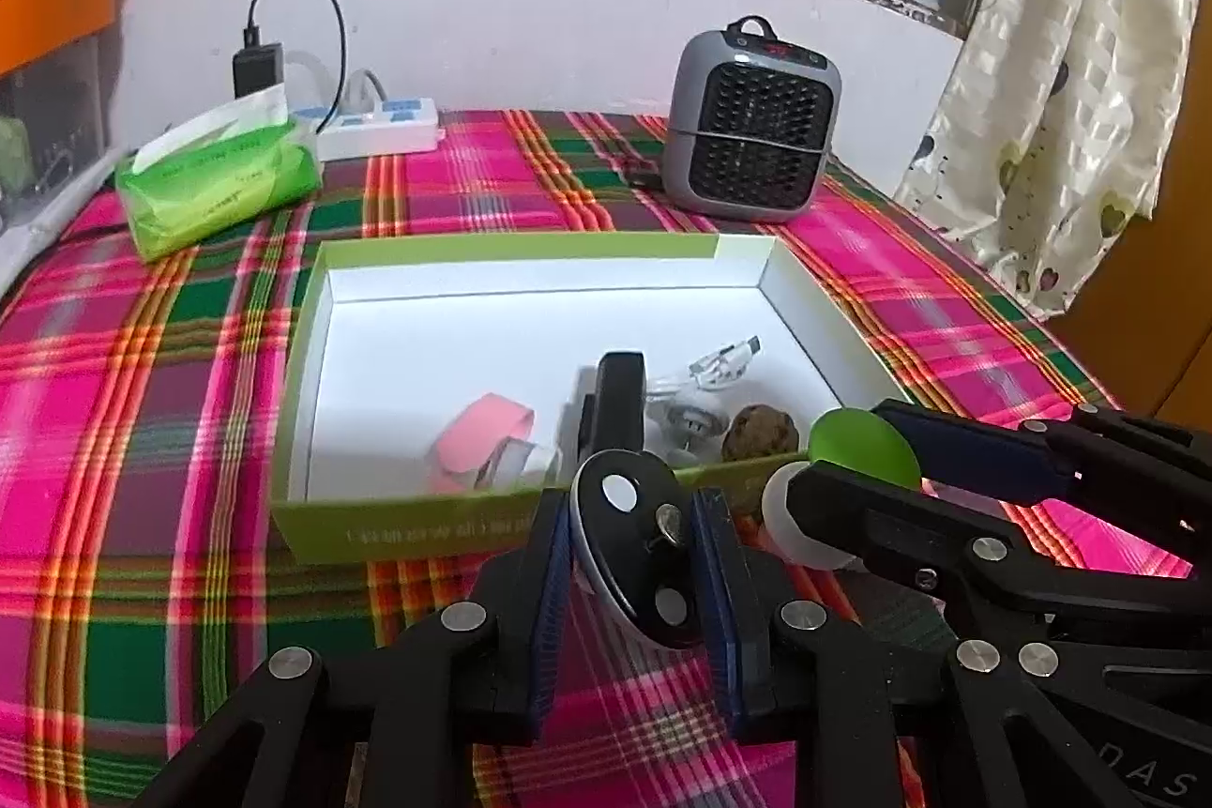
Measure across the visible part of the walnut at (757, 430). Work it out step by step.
True span ≈ 2.7 cm
Edges: (724, 435), (795, 426)
Apparent span = √((795 - 724)² + (435 - 426)²) = 72 px
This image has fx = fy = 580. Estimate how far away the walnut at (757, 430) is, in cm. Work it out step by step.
Distance = focal length · true span / apparent span = 580 · 2.7 / 72 = 21.8 cm
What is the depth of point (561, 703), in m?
0.146
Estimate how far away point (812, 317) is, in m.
0.285
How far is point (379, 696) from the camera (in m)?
0.063
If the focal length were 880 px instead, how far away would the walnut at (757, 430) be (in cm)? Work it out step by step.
Distance = focal length · true span / apparent span = 880 · 2.7 / 72 = 33.0 cm
